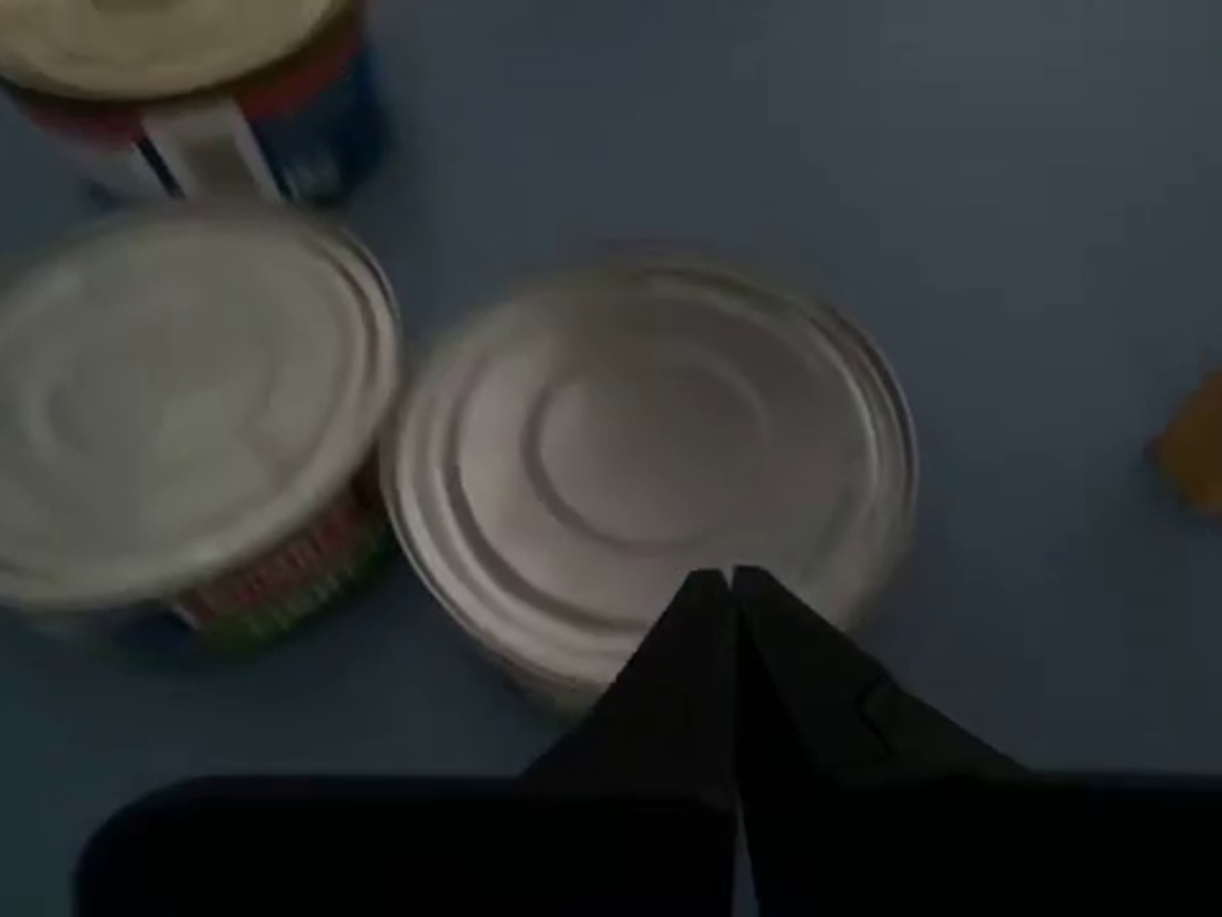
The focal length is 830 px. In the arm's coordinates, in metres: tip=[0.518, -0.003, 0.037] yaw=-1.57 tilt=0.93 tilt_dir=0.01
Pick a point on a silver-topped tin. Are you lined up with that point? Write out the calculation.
Silver-topped tin: pixel (136, 419)
Where the gripper would land if lowered vertically: (707, 702)
Offset right in the image ~ -0.093 m
Offset up in the image ~ 0.035 m
Image right, in the arm's axes = (cos(yaw), sin(yaw)) = (cos(-1.57), sin(-1.57)) = (0.001, -1.000)
Image up, in the arm's axes = (-sin(yaw), cos(yaw)) = (1.000, 0.001)
Move = offset right * image right + offset up * image up = -0.093 * (0.001, -1.000) + 0.035 * (1.000, 0.001) = (0.035, 0.093) m
Goal = tip + move = (0.518, -0.003) + (0.035, 0.093) = (0.553, 0.090) m
Distance to move = sqrt(0.035**2 + 0.093**2) = 0.099 m
Lined up (within 0.02 m)? 0.099 >= 0.02, so no
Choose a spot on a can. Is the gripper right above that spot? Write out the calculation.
Can: pixel (655, 431)
Where the gripper would land if lowered vertically: (707, 702)
Offset right in the image ~ -0.009 m
Offset up in the image ~ 0.032 m
Image right, in the arm's axes = (cos(yaw), sin(yaw)) = (cos(-1.57), sin(-1.57)) = (0.001, -1.000)
Image up, in the arm's axes = (-sin(yaw), cos(yaw)) = (1.000, 0.001)
Move = offset right * image right + offset up * image up = -0.009 * (0.001, -1.000) + 0.032 * (1.000, 0.001) = (0.032, 0.009) m
Goal = tip + move = (0.518, -0.003) + (0.032, 0.009) = (0.550, 0.006) m
Distance to move = sqrt(0.032**2 + 0.009**2) = 0.033 m
Lined up (within 0.02 m)? 0.033 >= 0.02, so no
